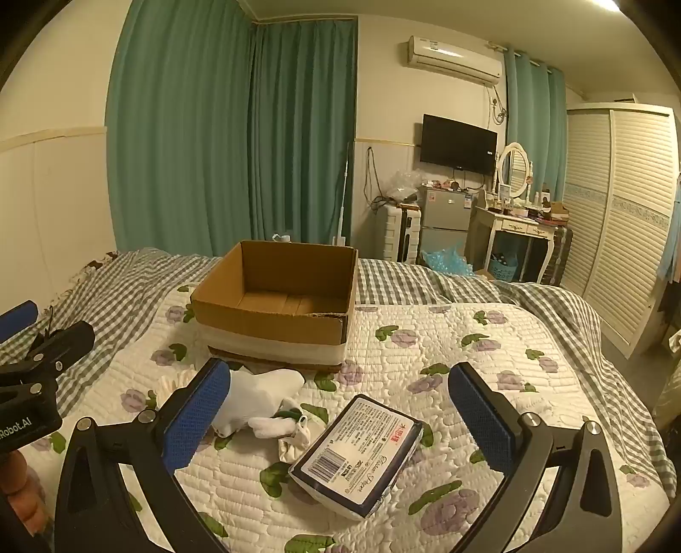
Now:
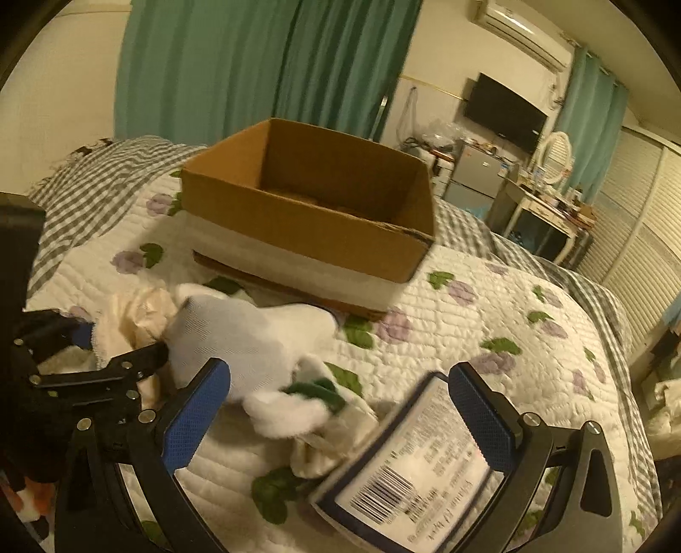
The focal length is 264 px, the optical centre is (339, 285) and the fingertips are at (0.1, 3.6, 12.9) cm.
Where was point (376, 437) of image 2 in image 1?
[322, 433]
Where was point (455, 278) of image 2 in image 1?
[399, 328]
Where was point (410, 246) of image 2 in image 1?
[333, 323]
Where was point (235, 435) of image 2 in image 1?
[248, 447]
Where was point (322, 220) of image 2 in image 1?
[279, 320]
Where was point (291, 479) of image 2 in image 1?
[282, 468]
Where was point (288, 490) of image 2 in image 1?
[281, 476]
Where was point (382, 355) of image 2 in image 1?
[343, 393]
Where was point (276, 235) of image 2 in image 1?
[256, 331]
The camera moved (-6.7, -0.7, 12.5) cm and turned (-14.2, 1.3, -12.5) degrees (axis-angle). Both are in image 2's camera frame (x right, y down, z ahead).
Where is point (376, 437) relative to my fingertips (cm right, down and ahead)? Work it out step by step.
Same point in image 1: (322, 433)
Lens distortion: too large to triangulate
Depth by eye ≈ 12.9 cm
Right of the camera ≈ 2.0 cm
Down from the camera ≈ 8.5 cm
From the fingertips = (right, down, depth) − fingertips = (2.0, 8.5, 12.9) − (0.1, 3.6, 12.9) = (1.9, 4.9, 0.0) cm
Is that point where the fingertips would close? no
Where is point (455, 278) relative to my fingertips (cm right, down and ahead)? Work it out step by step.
Same point in image 1: (399, 328)
Lens distortion: too large to triangulate
Depth by eye ≈ 32.5 cm
Right of the camera ≈ 15.3 cm
Down from the camera ≈ -0.9 cm
From the fingertips = (right, down, depth) − fingertips = (15.3, -0.9, 32.5) − (0.1, 3.6, 12.9) = (15.2, -4.5, 19.6) cm
Is that point where the fingertips would close? no
